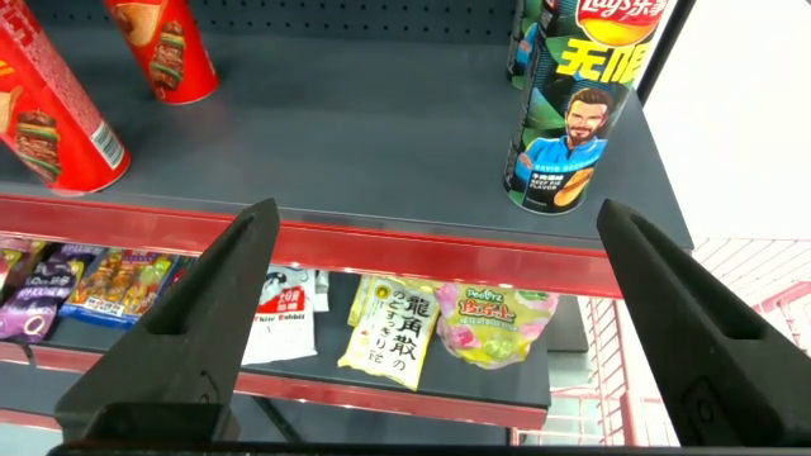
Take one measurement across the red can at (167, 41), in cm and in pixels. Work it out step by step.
Physical size ≈ 6.0 cm
Edges: (136, 57), (196, 27)
Size in pixels = √((196 - 136)² + (57 - 27)²) = 67 px
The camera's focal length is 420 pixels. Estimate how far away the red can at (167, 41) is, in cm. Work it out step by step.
Distance from the camera = focal length · physical size / size in pixels = 420 · 6.0 / 67 = 37.6 cm
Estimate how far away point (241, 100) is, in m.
0.433
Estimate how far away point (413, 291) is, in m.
0.721
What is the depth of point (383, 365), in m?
0.651
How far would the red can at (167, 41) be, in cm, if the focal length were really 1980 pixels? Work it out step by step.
Distance from the camera = focal length · physical size / size in pixels = 1980 · 6.0 / 67 = 177.3 cm
